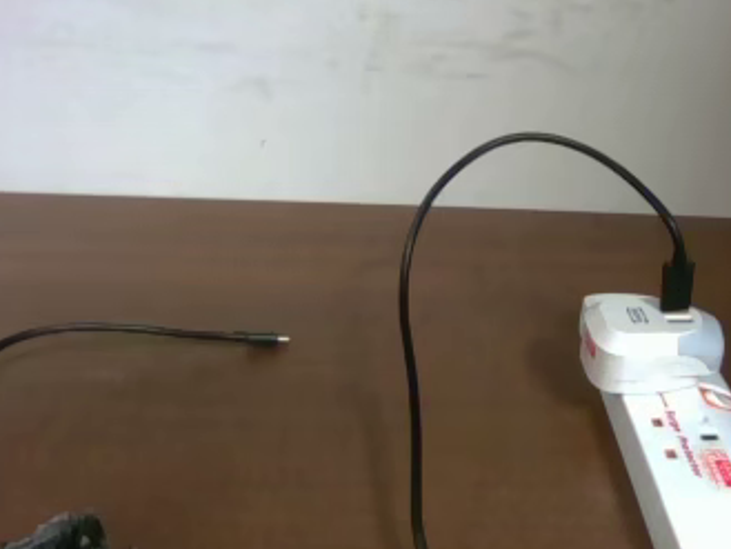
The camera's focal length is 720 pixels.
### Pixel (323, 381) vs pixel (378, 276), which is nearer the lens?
pixel (323, 381)

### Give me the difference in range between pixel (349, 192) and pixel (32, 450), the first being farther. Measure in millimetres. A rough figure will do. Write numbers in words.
two hundred sixty-three millimetres

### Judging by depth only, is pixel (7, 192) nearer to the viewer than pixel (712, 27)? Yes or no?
no

